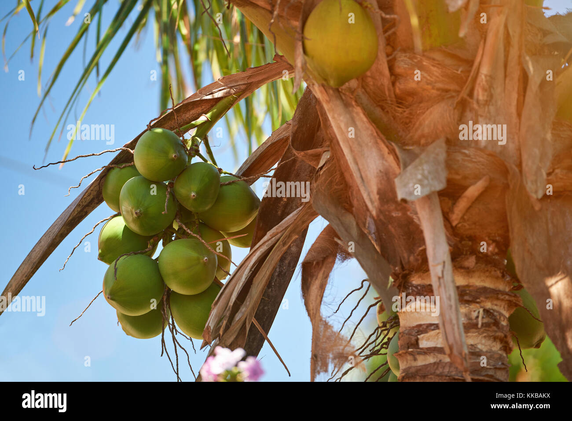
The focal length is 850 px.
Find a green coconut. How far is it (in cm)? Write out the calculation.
Pixel: (133, 285)
Edges: (116, 309), (152, 259)
Size in pixels = √((152 − 116)² + (309 − 259)²) = 62 px
Physical size ≈ 18.4 cm
Distance from the camera = focal length × physical size ÷ size in pixels = 850 × 18.4 ÷ 62 = 252.3 cm
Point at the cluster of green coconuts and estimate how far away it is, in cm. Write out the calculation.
Pixel: (178, 243)
Edges: (154, 336), (180, 139)
Size in pixels = √((180 − 154)² + (336 − 139)²) = 199 px
Physical size ≈ 61.6 cm
Distance from the camera = focal length × physical size ÷ size in pixels = 850 × 61.6 ÷ 199 = 263.1 cm
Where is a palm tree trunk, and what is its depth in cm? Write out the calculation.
Pixel: (476, 325)
Edges: (398, 377), (509, 280)
Size in pixels = √((509 − 398)² + (377 − 280)²) = 147 px
Physical size ≈ 37.2 cm
Distance from the camera = focal length × physical size ÷ size in pixels = 850 × 37.2 ÷ 147 = 215.1 cm
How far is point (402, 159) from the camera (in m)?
2.103
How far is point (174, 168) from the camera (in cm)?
263.8
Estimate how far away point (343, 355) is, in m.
2.593
